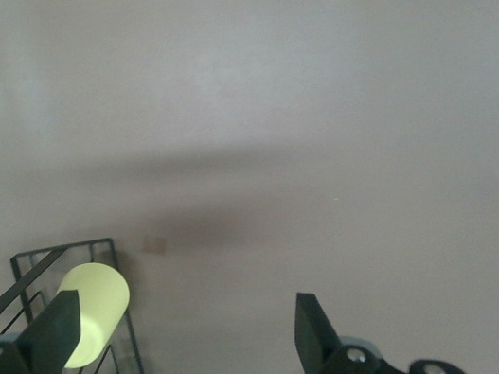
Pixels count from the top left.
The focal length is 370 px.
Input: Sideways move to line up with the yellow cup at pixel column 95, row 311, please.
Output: left 0.099 m
